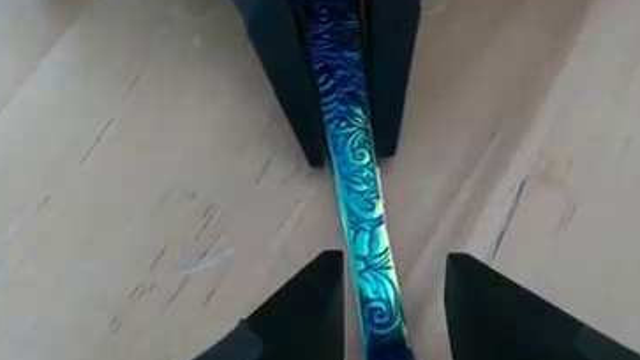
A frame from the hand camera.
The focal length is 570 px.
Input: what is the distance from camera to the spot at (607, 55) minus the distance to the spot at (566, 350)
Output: roughly 89 mm
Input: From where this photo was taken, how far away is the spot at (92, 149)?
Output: roughly 159 mm
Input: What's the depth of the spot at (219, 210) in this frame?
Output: roughly 152 mm
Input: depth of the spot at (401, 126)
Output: roughly 146 mm
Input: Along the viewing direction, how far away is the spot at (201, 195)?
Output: roughly 153 mm
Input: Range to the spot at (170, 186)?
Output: roughly 155 mm
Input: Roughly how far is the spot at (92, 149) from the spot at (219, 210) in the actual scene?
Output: roughly 40 mm
